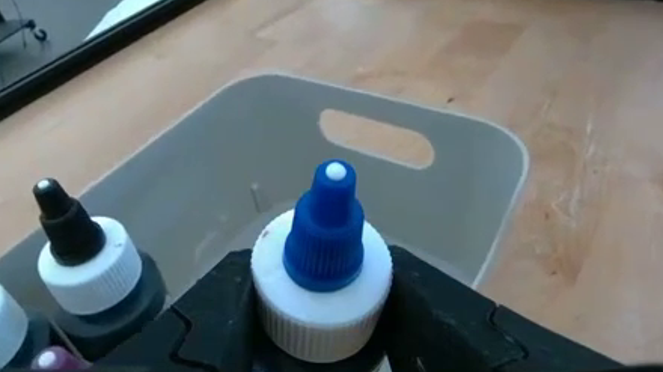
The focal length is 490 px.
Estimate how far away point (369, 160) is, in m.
0.225
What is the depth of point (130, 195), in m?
0.216
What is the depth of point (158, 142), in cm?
22.0
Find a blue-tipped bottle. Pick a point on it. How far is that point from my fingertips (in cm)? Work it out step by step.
Where the fingertips would meet: pixel (311, 261), depth ~ 11.0 cm
Blue-tipped bottle: pixel (320, 253), depth ~ 8.4 cm
Ahead = object depth - fingertip depth = 8.4 - 11.0 = -2.6 cm
Right of the fingertips ~ -0.1 cm
Down from the fingertips ~ -0.6 cm
Straight-line distance = sqrt(ahead**2 + right**2 + down**2) = sqrt((-2.6)**2 + (-0.1)**2 + (-0.6)**2) = 2.7 cm
